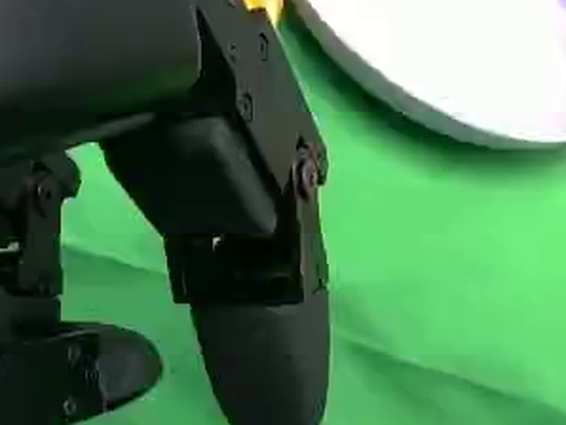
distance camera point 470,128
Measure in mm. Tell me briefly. In camera coordinates, point 470,128 has a depth of 325 mm.
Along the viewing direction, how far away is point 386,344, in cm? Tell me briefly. In this image, the depth of point 386,344 is roughly 27 cm.
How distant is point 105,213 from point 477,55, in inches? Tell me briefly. From point 477,55 to point 105,213 it is 9 in.
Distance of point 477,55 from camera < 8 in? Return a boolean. False
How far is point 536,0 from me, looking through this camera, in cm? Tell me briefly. Seen from the camera, point 536,0 lies at a depth of 43 cm.
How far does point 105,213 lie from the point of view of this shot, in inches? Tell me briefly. Point 105,213 lies at roughly 10 in from the camera.
